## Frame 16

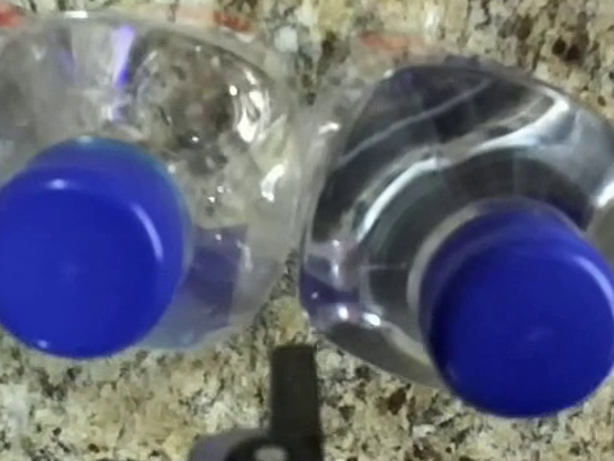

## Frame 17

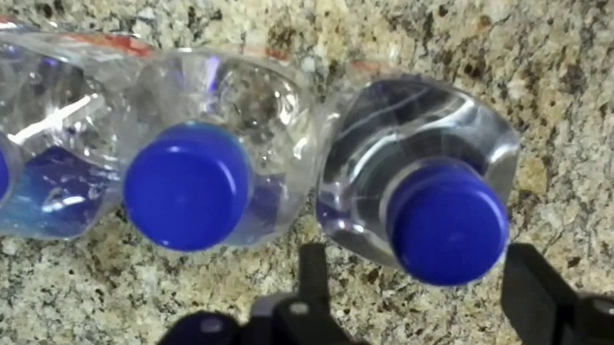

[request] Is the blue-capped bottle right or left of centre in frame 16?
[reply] right
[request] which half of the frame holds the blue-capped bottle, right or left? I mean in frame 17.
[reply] right
